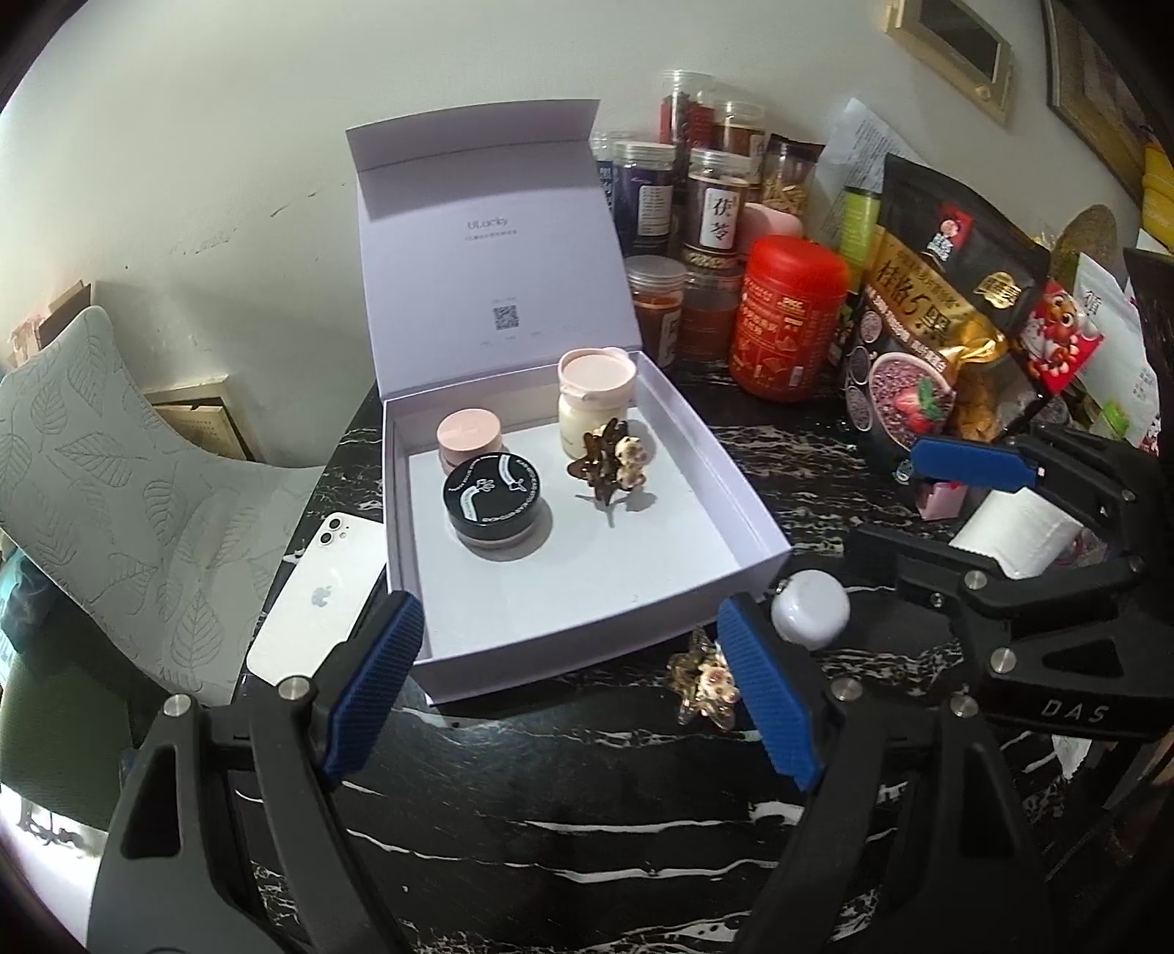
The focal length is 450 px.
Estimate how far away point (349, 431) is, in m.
0.403
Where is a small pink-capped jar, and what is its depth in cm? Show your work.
Position in the image: (469, 438)
Endpoints: (438, 448), (500, 421)
Span in the image = √((500 - 438)² + (448 - 421)²) = 68 px
Physical span ≈ 5.3 cm
Depth = focal length · physical span / span in the image = 450 · 5.3 / 68 = 35.1 cm
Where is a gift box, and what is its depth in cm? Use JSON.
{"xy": [587, 624], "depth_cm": 21.1}
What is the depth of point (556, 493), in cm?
34.3
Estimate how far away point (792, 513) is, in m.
0.330
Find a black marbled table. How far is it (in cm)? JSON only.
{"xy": [551, 792], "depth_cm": 19.7}
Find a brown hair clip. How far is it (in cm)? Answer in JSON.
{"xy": [609, 466], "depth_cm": 31.4}
